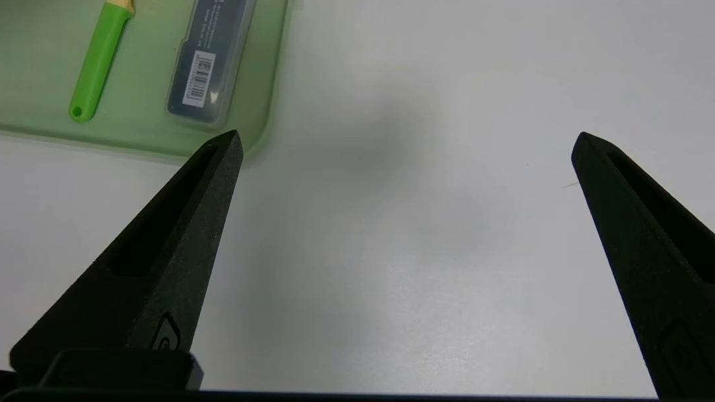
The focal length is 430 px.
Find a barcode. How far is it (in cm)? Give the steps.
Pixel: (203, 58)
Endpoints: (192, 105), (205, 52)
Apparent size = √((205 - 192)² + (105 - 52)²) = 55 px
Physical size ≈ 3.4 cm
Distance from the camera = focal length × physical size / apparent size = 430 × 3.4 / 55 = 26.6 cm
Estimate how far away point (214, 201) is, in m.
0.103
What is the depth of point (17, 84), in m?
0.276
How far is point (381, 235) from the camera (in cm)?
27.3
